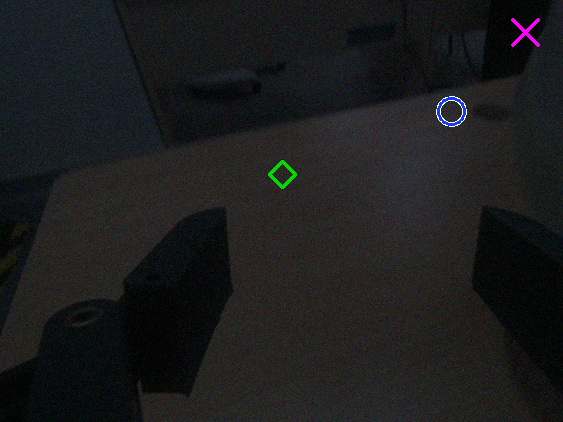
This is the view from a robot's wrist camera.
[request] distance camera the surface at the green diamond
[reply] The depth of the surface at the green diamond is 421 mm.
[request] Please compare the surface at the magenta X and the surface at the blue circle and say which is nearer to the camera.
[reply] Comparing how far the surface at the magenta X and the surface at the blue circle are from the camera, the nearer is the surface at the blue circle.
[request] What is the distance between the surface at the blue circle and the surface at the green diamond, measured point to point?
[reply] The actual distance between the surface at the blue circle and the surface at the green diamond is close to 255 mm.
